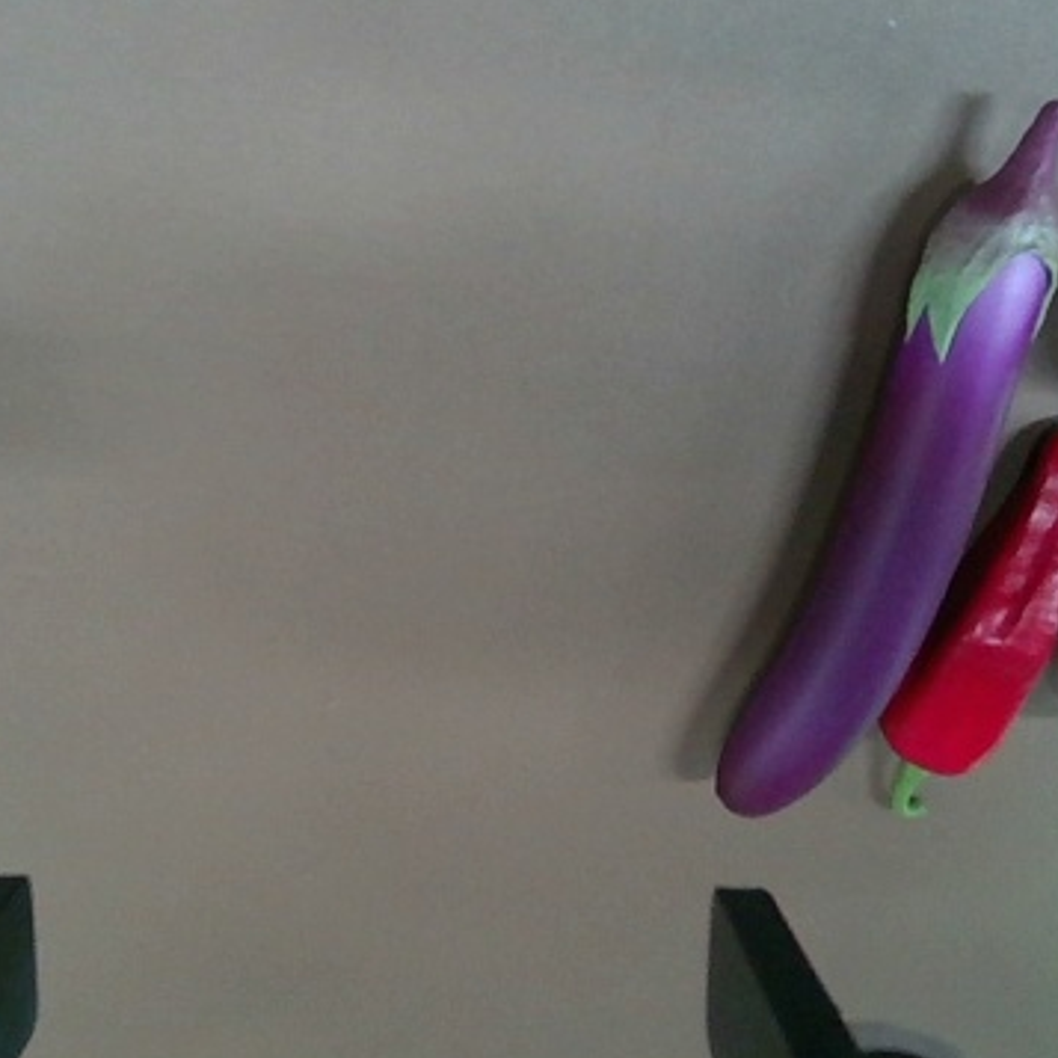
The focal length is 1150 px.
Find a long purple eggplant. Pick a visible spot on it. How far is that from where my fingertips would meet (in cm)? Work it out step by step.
Where the fingertips would meet: pixel (372, 950), depth ~ 16.4 cm
Long purple eggplant: pixel (991, 259), depth ~ 31.3 cm
Ahead = object depth - fingertip depth = 31.3 - 16.4 = 14.9 cm
Right of the fingertips ~ 16.0 cm
Down from the fingertips ~ -13.3 cm
Straight-line distance = sqrt(ahead**2 + right**2 + down**2) = sqrt(14.9**2 + 16.0**2 + (-13.3)**2) = 25.6 cm
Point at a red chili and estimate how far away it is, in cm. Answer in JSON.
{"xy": [985, 653], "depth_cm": 38.9}
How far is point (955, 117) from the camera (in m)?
0.325
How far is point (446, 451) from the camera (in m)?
0.349
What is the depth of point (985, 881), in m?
0.502
